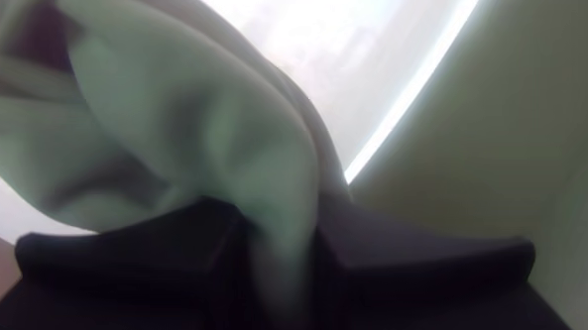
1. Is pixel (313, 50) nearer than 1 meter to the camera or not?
yes
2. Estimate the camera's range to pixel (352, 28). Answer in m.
0.523 meters
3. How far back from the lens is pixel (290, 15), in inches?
19.3 inches
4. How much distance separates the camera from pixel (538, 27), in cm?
57.9 centimeters
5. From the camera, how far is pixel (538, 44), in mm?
596 millimeters
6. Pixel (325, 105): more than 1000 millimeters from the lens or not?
no
